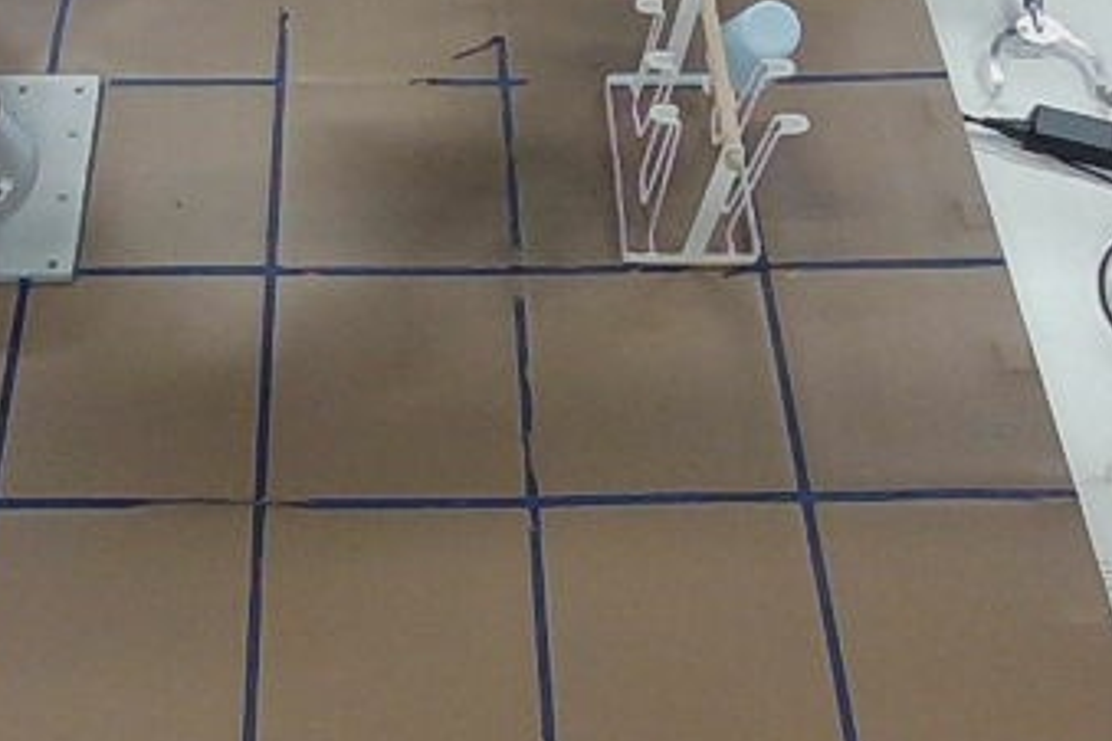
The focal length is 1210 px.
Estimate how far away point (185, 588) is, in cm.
102.4
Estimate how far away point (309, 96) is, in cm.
129.1
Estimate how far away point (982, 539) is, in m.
1.04
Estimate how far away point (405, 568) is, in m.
1.03
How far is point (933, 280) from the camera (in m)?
1.16
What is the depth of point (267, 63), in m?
1.31
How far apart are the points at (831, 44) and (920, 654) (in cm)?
66.3
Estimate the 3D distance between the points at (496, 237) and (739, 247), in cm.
23.6
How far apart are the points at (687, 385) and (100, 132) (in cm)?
64.6
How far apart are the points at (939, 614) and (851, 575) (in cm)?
7.5
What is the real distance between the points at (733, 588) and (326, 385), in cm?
39.8
